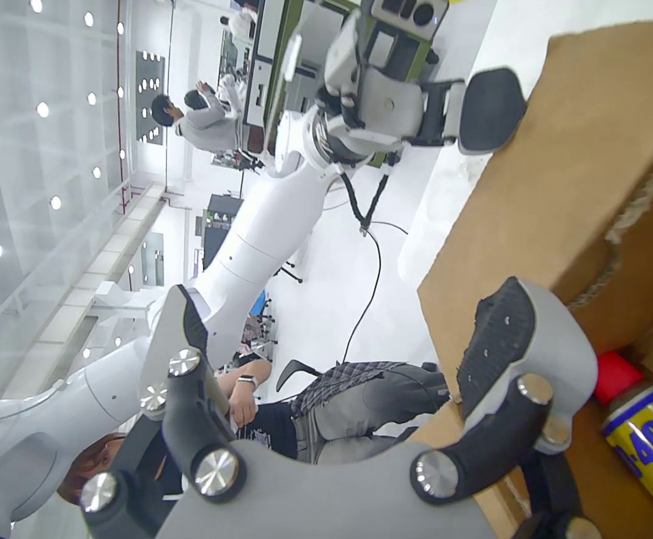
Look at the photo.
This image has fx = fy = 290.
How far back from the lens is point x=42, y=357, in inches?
163.9 in
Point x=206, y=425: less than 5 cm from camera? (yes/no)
no
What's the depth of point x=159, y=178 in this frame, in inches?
237.6 in
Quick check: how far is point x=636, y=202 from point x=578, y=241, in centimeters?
2.7 cm
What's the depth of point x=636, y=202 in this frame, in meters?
0.106 m
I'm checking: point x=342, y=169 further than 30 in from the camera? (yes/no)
no
